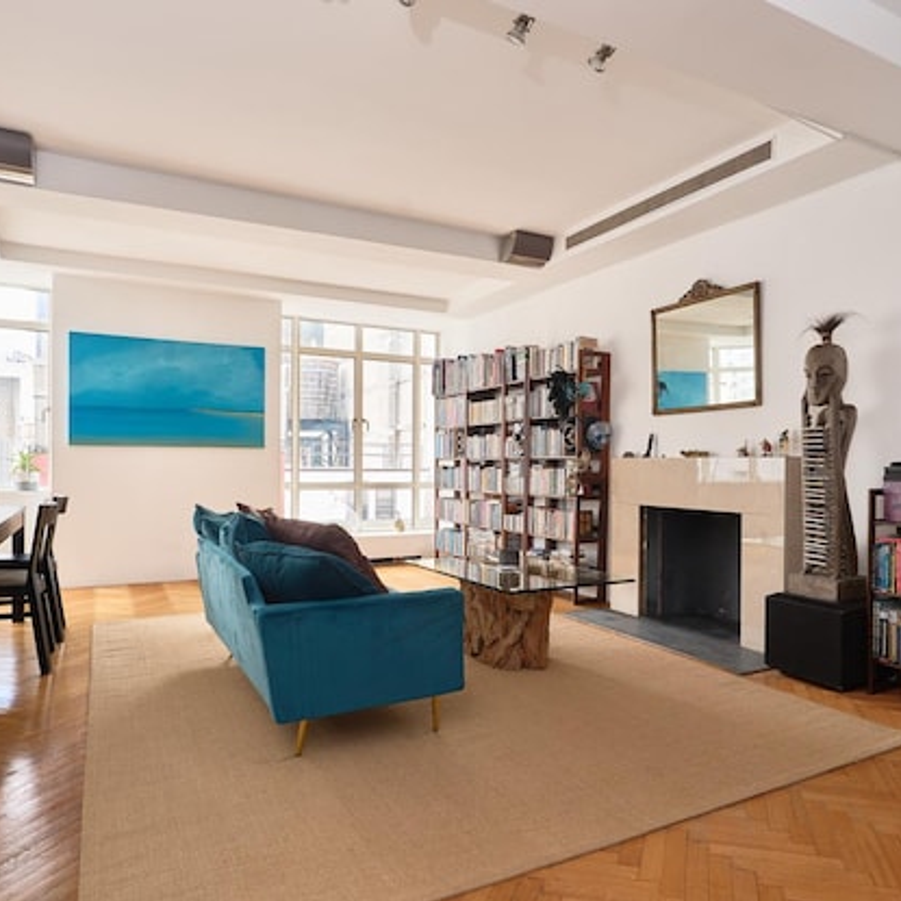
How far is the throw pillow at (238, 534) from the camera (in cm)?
353.9
